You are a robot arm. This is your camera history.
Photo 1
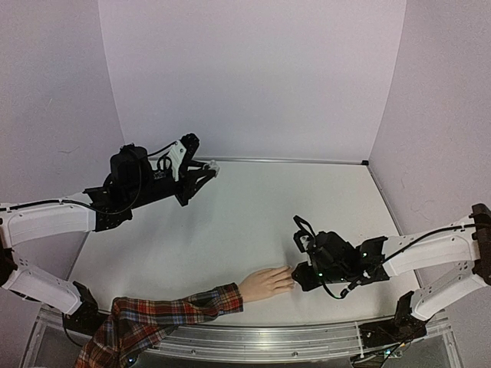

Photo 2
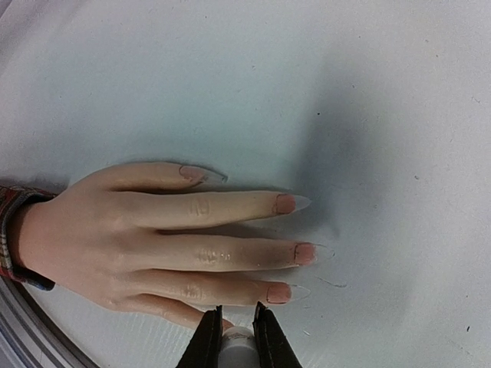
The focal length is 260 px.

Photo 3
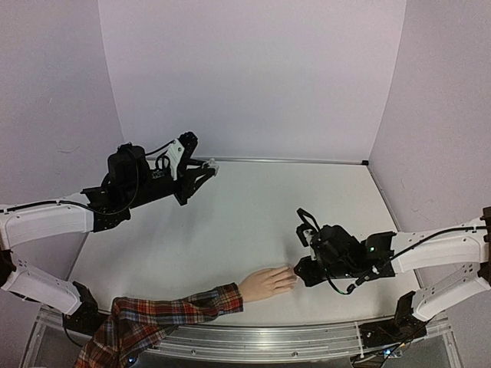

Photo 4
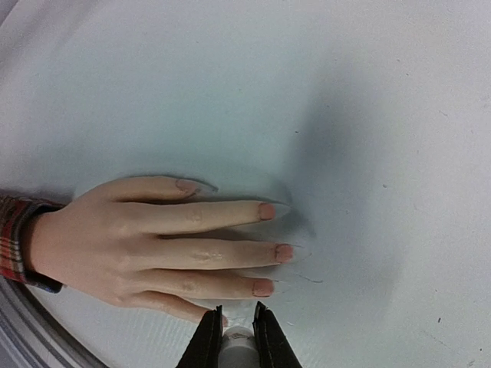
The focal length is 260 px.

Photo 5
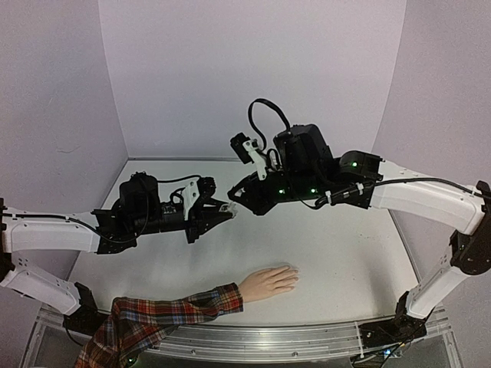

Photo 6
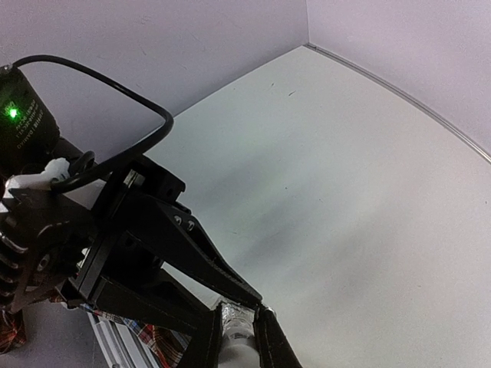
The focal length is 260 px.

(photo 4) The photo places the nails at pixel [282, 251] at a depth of 14.2 centimetres.
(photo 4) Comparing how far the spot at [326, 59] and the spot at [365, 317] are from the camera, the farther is the spot at [326, 59].
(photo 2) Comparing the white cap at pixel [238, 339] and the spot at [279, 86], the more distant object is the spot at [279, 86].
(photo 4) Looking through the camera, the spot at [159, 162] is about 18.5 centimetres away.
